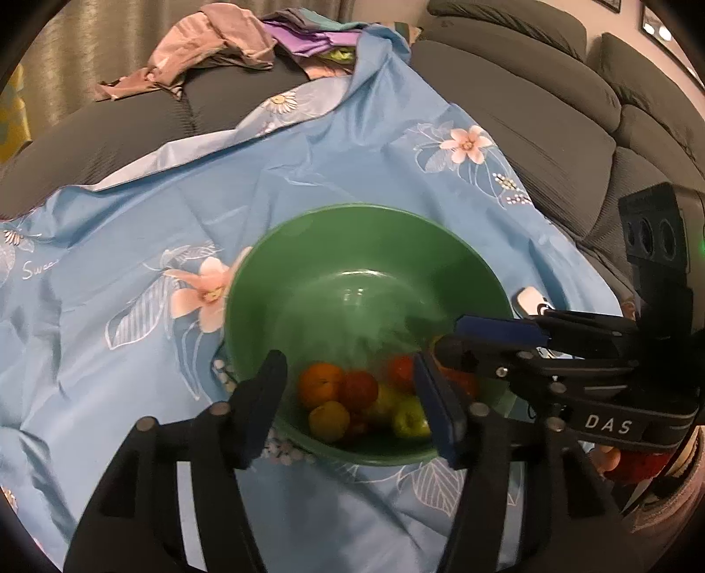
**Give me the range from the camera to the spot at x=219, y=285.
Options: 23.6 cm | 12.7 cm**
23.6 cm

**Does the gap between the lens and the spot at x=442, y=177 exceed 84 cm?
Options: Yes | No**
No

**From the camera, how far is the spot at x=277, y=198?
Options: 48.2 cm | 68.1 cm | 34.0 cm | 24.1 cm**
34.0 cm

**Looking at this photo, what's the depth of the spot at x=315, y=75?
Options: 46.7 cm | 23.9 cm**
46.7 cm

